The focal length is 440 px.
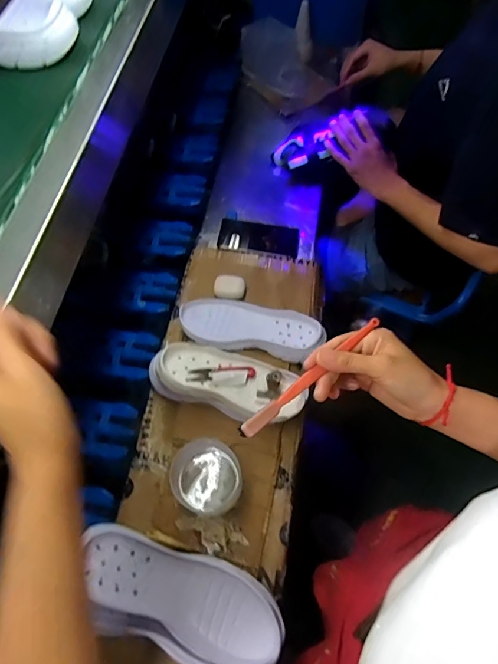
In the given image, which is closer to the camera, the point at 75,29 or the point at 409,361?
the point at 409,361

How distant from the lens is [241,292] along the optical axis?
2.629ft

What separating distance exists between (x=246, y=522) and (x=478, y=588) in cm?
42.5

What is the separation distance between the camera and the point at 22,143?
47.1cm

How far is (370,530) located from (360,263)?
1.839 feet

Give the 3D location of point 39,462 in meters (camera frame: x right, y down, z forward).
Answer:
(-0.132, 0.082, 0.274)

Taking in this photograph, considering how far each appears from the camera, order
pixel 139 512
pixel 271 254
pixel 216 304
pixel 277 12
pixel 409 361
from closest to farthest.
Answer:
pixel 409 361, pixel 139 512, pixel 216 304, pixel 271 254, pixel 277 12

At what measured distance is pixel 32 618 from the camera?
9.88 inches

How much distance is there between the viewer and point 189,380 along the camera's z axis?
2.154ft

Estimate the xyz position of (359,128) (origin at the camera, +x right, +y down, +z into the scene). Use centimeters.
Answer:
(20.9, -38.5, 82.6)

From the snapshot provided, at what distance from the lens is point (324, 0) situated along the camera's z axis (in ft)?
4.150

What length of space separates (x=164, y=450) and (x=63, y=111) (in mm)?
477

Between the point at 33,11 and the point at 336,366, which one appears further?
the point at 33,11

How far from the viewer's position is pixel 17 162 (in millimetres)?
451

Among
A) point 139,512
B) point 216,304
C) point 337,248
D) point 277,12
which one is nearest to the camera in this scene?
point 139,512

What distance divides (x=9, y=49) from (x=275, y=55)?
736 millimetres

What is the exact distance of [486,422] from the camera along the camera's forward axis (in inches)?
15.30

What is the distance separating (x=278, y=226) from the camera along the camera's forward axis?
0.890m

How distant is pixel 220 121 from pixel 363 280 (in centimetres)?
53.1

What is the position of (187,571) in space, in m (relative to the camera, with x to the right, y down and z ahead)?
(-0.077, 0.298, 0.543)

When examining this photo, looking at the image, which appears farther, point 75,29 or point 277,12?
point 277,12

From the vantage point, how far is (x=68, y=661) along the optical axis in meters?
0.249

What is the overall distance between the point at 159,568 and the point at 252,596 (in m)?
0.122
